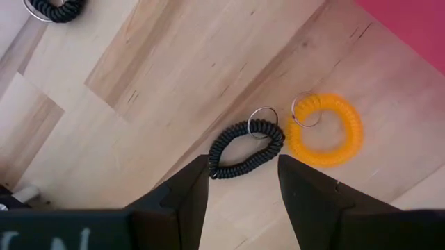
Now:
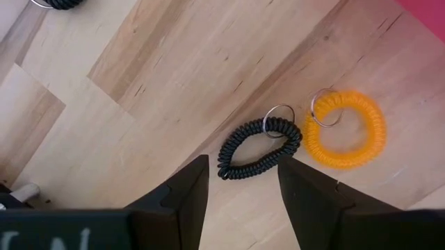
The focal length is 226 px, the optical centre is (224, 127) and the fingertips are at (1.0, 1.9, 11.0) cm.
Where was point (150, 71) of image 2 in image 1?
[142, 77]
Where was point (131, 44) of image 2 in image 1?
[124, 54]
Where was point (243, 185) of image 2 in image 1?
[231, 185]
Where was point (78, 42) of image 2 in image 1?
[76, 52]
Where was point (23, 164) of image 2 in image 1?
[24, 167]
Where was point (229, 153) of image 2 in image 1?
[217, 153]
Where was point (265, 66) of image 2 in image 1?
[249, 71]
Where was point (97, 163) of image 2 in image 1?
[94, 165]
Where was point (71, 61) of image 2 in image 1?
[69, 70]
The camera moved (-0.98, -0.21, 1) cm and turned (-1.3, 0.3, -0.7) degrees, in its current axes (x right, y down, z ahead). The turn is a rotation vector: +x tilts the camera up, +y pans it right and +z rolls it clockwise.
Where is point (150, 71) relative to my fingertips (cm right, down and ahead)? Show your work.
Match in image 1: (142, 77)
Lens distortion: small
Without the rotation = (142, 77) rotated by (1.3, -0.3, 0.7) degrees = (141, 70)
Parallax in x = 141 - 150 = -9 px, too small to triangulate
Depth ≈ 15.4 cm
Right of the camera = (x - centre x) × depth / focal length = (150 - 224) × 15.4 / 226 = -5.0 cm
Down from the camera = (y - centre y) × depth / focal length = (71 - 127) × 15.4 / 226 = -3.8 cm
From the fingertips = (right, down, depth) - fingertips = (-5.0, -3.8, 15.4) - (1.0, 1.9, 11.0) = (-6.0, -5.7, 4.4) cm
Would closing now pinch that exact spot? no
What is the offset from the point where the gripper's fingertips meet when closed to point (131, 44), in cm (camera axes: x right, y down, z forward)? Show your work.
Match in image 1: (124, 54)
Lens distortion: small
Without the rotation = (124, 54) rotated by (1.3, -0.3, 0.7) degrees = (123, 47)
Parallax in x = 123 - 131 = -8 px, too small to triangulate
Depth ≈ 15.1 cm
Right of the camera = (x - centre x) × depth / focal length = (131 - 224) × 15.1 / 226 = -6.2 cm
Down from the camera = (y - centre y) × depth / focal length = (44 - 127) × 15.1 / 226 = -5.5 cm
From the fingertips = (right, down, depth) - fingertips = (-6.2, -5.5, 15.1) - (1.0, 1.9, 11.0) = (-7.2, -7.4, 4.1) cm
Would closing now pinch that exact spot? no
